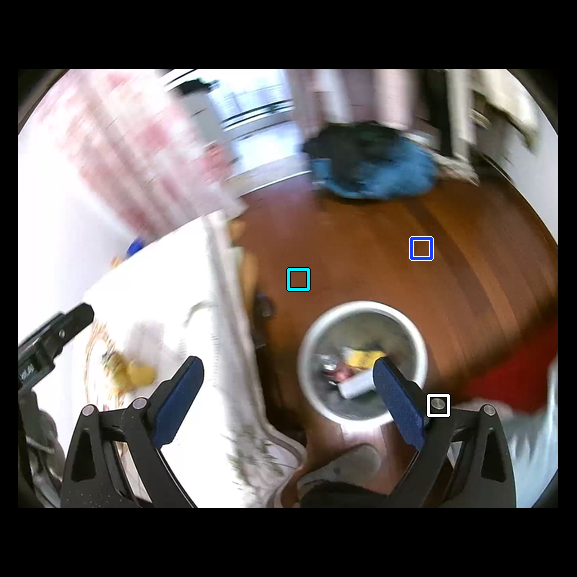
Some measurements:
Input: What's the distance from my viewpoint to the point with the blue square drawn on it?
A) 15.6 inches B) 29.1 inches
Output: B) 29.1 inches
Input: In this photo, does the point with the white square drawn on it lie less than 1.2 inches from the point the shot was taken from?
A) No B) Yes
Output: A) No
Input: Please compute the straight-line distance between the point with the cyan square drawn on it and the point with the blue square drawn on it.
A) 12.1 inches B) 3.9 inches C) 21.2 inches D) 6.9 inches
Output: C) 21.2 inches
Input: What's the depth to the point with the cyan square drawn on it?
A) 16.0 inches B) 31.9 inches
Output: B) 31.9 inches
